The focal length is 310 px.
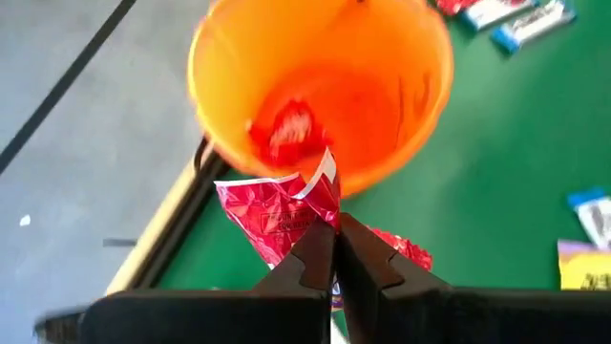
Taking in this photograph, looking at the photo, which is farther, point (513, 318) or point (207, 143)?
point (207, 143)

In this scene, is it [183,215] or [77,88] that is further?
[77,88]

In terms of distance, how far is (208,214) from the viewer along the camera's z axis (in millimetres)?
321

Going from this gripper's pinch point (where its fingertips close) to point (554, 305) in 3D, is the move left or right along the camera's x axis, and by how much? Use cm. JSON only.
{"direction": "right", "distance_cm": 1.8}

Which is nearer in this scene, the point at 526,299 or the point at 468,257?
the point at 526,299

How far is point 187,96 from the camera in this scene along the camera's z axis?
135.2 cm

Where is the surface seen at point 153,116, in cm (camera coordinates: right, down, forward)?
(-67.3, -25.6, 134.2)

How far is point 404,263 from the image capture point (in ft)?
0.226

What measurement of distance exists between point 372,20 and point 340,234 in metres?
0.221

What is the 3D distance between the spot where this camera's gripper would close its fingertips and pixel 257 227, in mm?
29

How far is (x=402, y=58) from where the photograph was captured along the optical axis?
255 millimetres

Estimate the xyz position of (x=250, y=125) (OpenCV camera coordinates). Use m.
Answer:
(-0.056, -0.048, 0.306)

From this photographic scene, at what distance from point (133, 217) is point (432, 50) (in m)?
1.311

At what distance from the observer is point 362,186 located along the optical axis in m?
0.182

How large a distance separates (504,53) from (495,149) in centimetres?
11.5

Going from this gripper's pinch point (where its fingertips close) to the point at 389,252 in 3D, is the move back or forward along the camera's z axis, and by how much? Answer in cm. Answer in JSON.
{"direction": "back", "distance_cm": 3.6}

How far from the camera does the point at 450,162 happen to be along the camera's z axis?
1.021 ft

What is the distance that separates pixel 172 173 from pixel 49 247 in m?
0.571

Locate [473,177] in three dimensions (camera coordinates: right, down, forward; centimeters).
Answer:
(16.4, 0.2, 30.5)

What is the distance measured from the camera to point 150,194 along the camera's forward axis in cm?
124.9

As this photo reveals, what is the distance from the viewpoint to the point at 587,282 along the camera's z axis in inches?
10.47

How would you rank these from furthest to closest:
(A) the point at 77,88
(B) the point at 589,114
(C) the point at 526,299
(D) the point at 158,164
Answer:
1. (A) the point at 77,88
2. (D) the point at 158,164
3. (B) the point at 589,114
4. (C) the point at 526,299

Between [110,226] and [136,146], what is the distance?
0.344 metres

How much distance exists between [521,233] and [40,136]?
70.28 inches

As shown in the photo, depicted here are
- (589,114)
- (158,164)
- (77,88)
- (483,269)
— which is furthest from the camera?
(77,88)

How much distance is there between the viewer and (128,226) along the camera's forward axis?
1.221 meters

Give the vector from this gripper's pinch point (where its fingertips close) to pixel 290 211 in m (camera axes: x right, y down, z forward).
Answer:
(-0.016, -0.006, 0.000)
